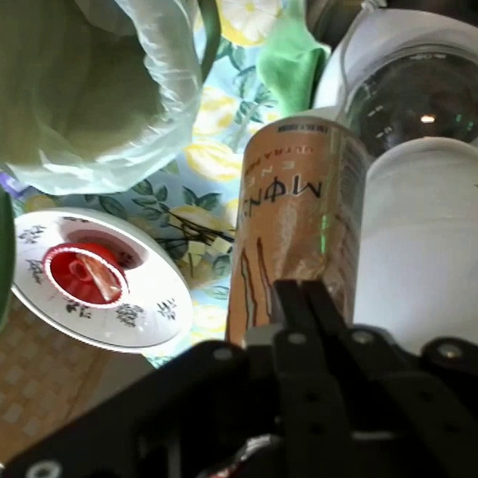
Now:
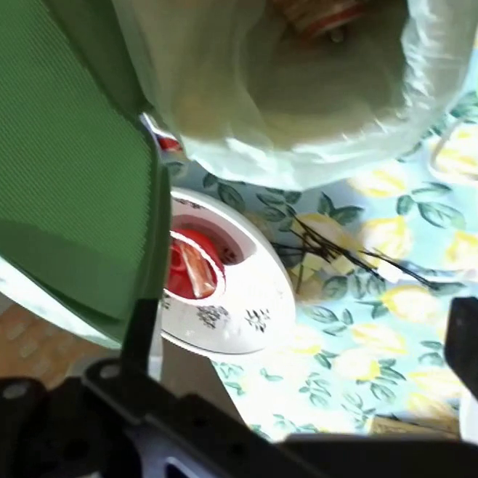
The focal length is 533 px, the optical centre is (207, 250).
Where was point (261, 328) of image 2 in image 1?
[172, 316]
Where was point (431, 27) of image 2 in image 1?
[156, 52]
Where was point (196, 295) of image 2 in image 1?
[106, 299]
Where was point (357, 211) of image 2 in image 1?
[216, 196]
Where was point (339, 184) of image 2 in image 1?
[192, 176]
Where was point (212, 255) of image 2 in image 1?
[109, 260]
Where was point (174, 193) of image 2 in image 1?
[62, 213]
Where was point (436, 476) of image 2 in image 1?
on the gripper
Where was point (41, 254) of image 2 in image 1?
out of view
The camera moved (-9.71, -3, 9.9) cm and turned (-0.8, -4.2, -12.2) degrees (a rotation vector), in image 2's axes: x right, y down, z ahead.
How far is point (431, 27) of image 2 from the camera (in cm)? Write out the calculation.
Match in image 1: (156, 52)
Lens distortion: small
Without the rotation = (156, 52) rotated by (0.8, 4.2, 12.2) degrees = (239, 42)
Parallax in x = 239 − 431 = -192 px
Pixels from centre = 239 − 207 = 32 px
Depth = (focal length × move right − pixels from centre × move ahead) / parallax = (533 × (-9.71) − 32 × 9.9) / (-192) = (-5175.43 − 316.8) / (-192) = -5492.23 / (-192) = 28.6 cm
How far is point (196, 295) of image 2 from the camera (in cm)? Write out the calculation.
Match in image 1: (106, 299)
Lens distortion: small
Without the rotation = (106, 299) rotated by (0.8, 4.2, 12.2) degrees = (139, 273)
Parallax in x = 139 − 196 = -57 px
Pixels from centre = 139 − 207 = -68 px
Depth = (focal length × move right − pixels from centre × move ahead) / parallax = (533 × (-9.71) − (-68) × 9.9) / (-57) = (-5175.43 − (-673.2)) / (-57) = -4502.23 / (-57) = 79.0 cm
